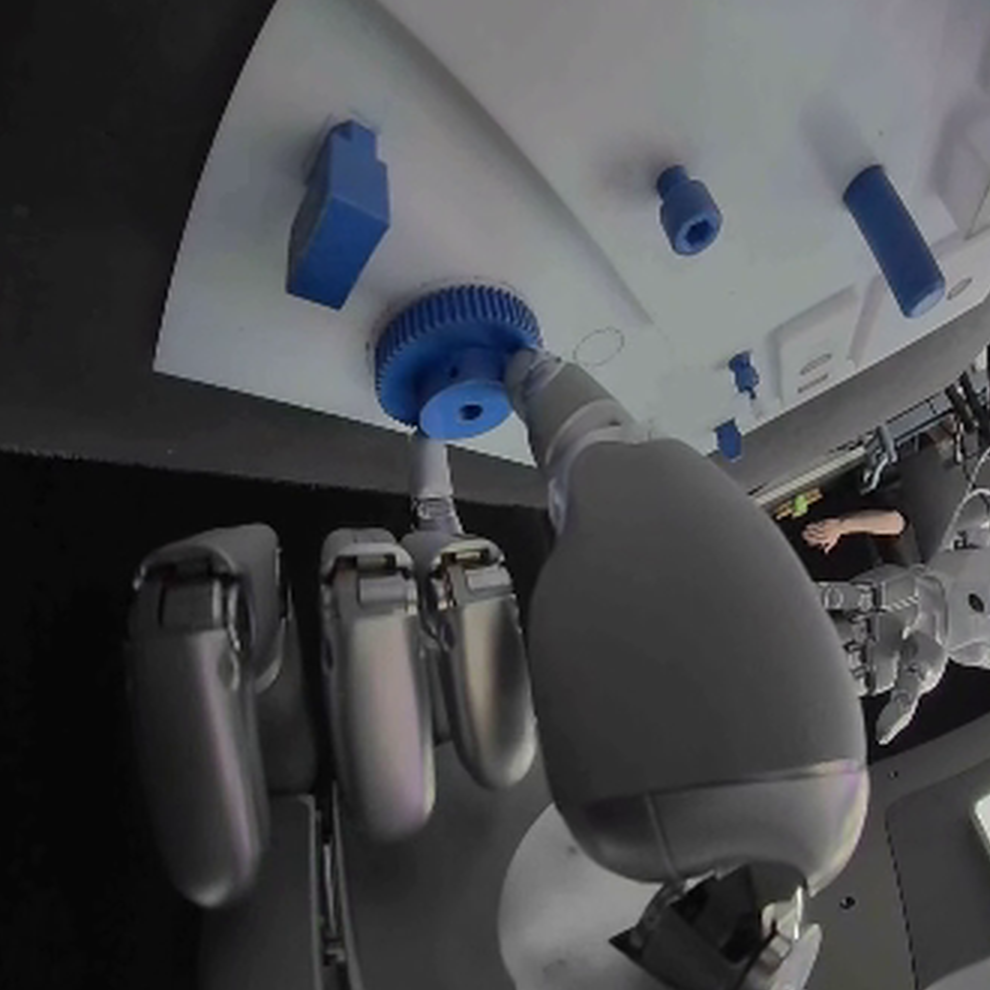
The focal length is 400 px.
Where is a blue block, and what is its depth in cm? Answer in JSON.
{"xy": [340, 211], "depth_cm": 5.6}
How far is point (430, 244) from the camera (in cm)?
9.7
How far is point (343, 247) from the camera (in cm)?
6.1
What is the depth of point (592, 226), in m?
0.09
